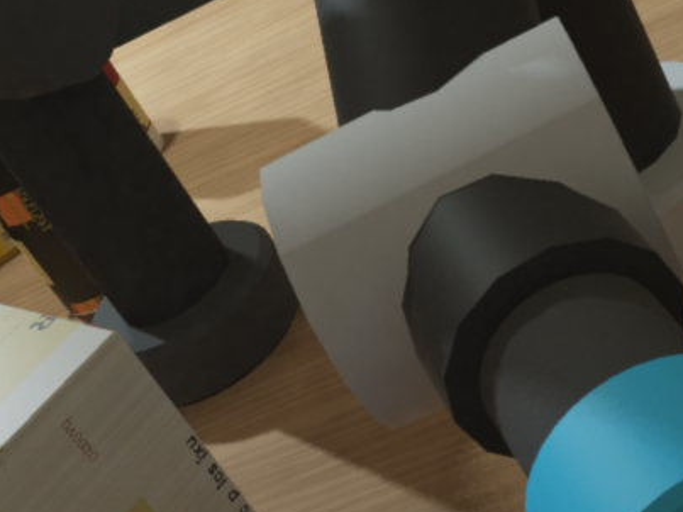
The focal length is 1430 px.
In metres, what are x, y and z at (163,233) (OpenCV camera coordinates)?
(-0.076, -0.010, 0.609)

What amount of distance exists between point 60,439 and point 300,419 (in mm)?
219

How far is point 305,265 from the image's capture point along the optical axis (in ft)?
1.268

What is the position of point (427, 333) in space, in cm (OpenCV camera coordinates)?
(2.2, 2.0, 36.5)

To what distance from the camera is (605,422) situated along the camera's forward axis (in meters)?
0.297

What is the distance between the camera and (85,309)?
29.03 inches

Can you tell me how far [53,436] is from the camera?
14.54 inches

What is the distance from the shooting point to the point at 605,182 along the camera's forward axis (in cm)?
37.0

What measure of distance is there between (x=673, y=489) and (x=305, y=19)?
0.681m

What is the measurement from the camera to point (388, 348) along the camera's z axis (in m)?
0.387

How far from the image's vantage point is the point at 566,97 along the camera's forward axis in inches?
14.76

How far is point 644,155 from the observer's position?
532 millimetres

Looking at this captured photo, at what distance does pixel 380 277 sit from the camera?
1.252 feet

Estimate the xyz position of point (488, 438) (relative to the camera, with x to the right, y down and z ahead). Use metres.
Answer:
(0.038, 0.047, 0.369)
